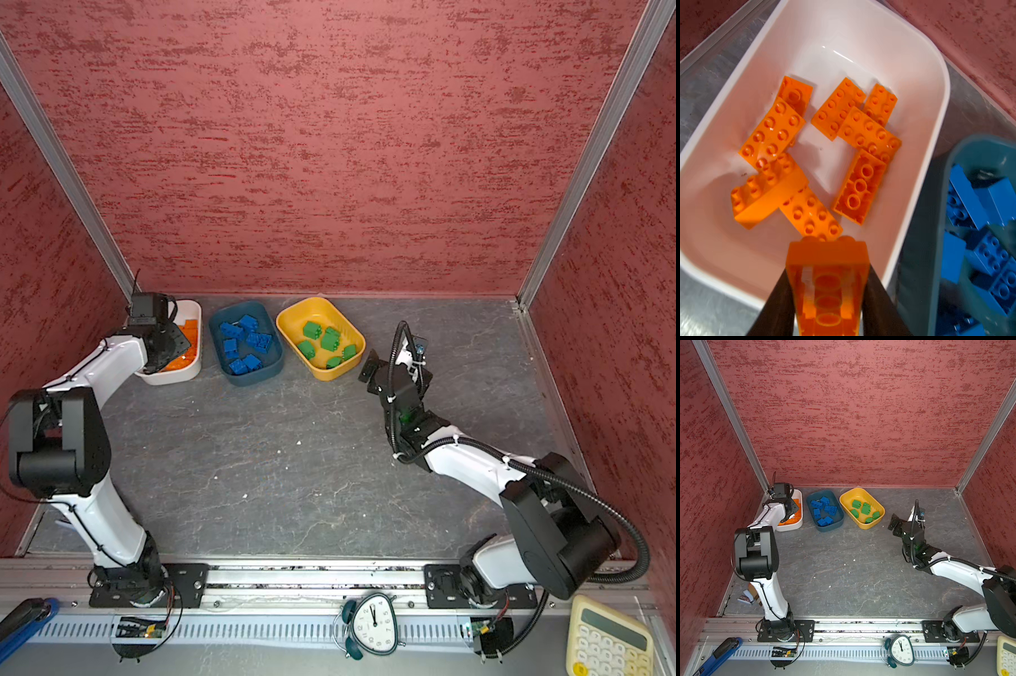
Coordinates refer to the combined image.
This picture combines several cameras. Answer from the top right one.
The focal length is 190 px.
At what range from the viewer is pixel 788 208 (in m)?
0.167

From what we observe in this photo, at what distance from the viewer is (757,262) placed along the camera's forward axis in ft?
0.503

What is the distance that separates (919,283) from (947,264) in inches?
1.64

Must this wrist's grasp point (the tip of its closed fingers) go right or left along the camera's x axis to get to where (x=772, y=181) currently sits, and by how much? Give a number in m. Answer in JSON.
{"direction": "left", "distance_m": 0.050}

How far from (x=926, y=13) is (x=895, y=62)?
13.3 cm

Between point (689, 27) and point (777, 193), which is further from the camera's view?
point (689, 27)

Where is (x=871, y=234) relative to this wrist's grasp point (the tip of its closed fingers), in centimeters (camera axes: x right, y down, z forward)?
(3.2, 0.6, 8.2)

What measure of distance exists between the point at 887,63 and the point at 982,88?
0.622 feet

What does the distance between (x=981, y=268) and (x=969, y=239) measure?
30 mm

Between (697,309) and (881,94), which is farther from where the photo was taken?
(881,94)

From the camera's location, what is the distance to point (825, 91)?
0.215 m

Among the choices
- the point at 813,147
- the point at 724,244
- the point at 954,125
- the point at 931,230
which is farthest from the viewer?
the point at 954,125

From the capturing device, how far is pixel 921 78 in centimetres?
20.2

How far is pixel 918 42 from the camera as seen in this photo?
18.5 centimetres

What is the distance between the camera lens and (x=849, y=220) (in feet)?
0.604

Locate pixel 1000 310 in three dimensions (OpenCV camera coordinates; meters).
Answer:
(0.155, 0.137, 0.216)

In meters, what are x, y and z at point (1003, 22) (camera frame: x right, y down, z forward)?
(0.181, -0.160, 0.243)

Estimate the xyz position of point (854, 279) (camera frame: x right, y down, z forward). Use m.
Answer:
(0.002, 0.039, 0.071)

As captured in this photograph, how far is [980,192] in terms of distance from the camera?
229 mm

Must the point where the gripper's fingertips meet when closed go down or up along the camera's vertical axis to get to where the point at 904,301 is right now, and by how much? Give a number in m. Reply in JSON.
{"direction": "down", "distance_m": 0.069}

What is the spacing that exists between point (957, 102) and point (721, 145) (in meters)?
0.288

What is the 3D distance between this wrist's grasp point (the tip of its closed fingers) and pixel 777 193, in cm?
8.2

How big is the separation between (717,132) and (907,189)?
6.11 inches

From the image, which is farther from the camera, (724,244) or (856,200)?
(856,200)

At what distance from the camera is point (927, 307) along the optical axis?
15.1cm

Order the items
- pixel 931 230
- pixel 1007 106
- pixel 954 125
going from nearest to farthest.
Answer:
pixel 931 230 → pixel 954 125 → pixel 1007 106

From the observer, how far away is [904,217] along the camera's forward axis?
15.0 cm
